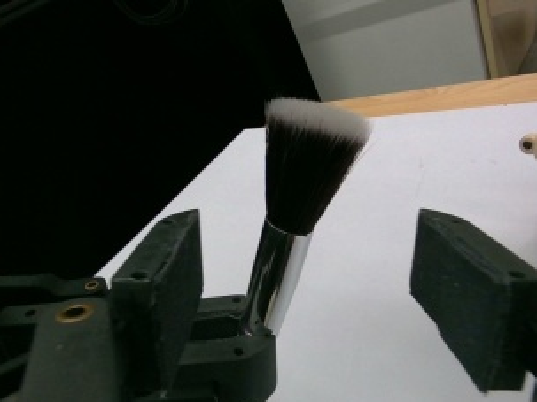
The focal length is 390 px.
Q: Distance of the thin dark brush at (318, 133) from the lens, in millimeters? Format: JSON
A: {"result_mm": 86}
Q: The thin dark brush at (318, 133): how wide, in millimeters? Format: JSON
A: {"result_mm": 20}
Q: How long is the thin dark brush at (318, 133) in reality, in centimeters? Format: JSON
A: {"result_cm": 2.9}
